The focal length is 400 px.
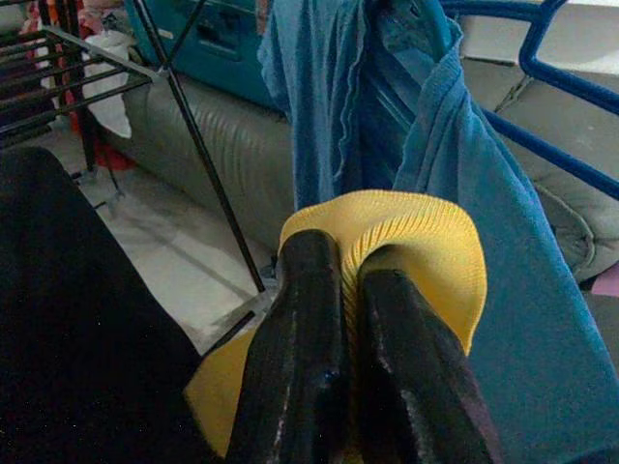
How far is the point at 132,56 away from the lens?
88.0 centimetres

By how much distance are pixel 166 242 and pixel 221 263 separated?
17.2 centimetres

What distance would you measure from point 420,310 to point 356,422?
2.3cm

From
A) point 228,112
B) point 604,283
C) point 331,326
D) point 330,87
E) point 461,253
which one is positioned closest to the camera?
point 331,326

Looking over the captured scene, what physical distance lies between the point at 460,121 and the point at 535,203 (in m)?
0.048

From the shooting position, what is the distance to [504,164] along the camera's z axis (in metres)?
0.167

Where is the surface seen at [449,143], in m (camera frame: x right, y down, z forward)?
(0.066, -0.041, 0.184)

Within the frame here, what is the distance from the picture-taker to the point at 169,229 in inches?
42.84

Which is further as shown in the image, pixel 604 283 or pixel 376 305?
pixel 604 283

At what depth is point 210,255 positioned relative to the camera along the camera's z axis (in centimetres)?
103.0

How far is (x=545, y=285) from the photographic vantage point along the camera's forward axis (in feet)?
0.529

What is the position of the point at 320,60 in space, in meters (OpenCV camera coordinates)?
(0.007, -0.113, 0.260)

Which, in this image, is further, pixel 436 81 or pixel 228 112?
pixel 228 112

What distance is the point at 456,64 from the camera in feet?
0.588

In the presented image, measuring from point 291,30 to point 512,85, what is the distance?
465 mm

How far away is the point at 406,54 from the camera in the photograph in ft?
0.679

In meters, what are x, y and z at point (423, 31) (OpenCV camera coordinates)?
(0.056, -0.098, 0.191)

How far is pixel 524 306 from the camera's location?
0.169 meters

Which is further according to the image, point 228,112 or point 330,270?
point 228,112

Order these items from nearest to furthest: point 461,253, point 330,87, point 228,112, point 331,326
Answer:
point 331,326
point 461,253
point 330,87
point 228,112

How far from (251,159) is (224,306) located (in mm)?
365

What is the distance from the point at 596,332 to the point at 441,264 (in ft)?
0.361

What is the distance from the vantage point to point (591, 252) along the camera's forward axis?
1.572 ft
